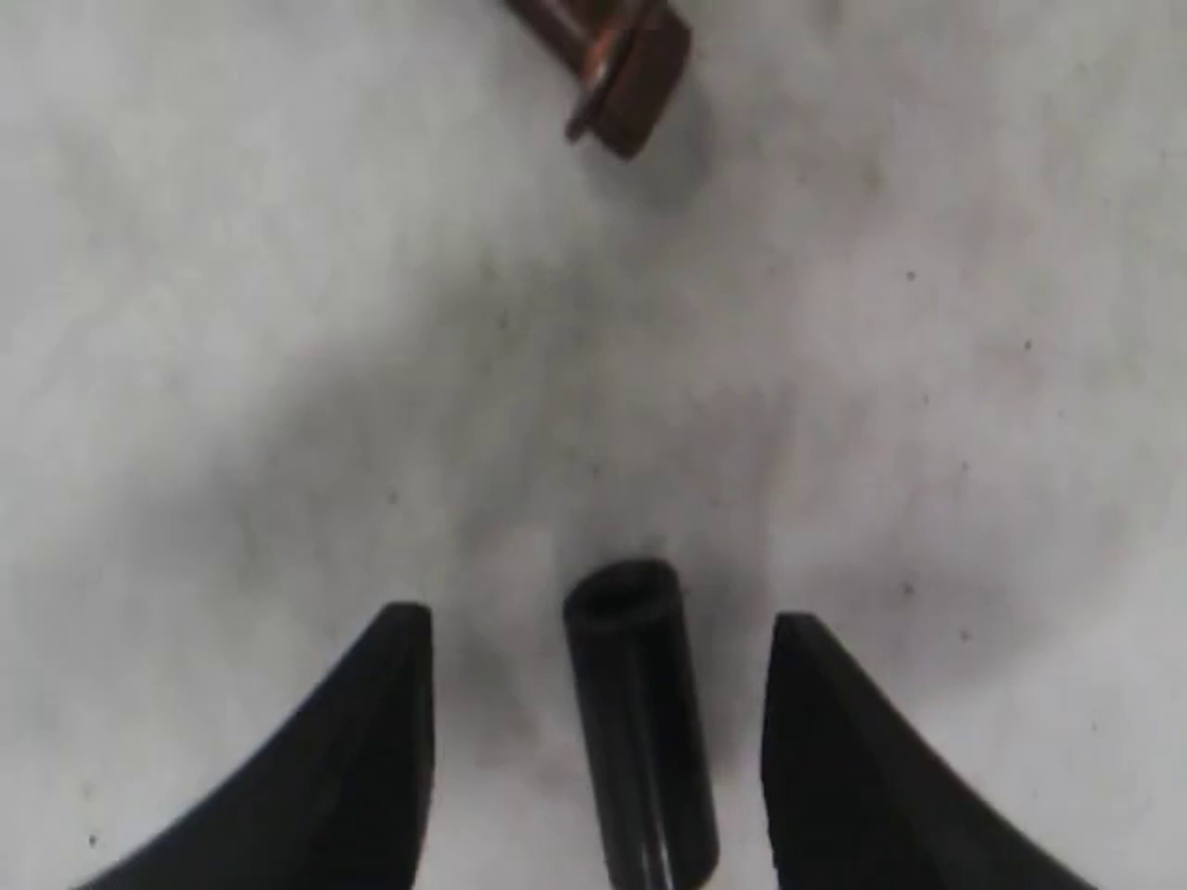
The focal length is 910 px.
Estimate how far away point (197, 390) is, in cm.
11.7
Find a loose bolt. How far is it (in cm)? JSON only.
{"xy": [627, 73], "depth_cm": 10.4}
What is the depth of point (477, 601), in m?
0.130
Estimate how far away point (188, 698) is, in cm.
12.8
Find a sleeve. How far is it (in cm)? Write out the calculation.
Position in the image: (638, 725)
Edges: (585, 737), (697, 719)
Size in pixels = sqrt((697 - 585)^2 + (737 - 719)^2) = 113 px
Physical size: about 1.5 cm
Depth = focal length * physical size / size in pixels = 910 * 1.5 / 113 = 12.1 cm
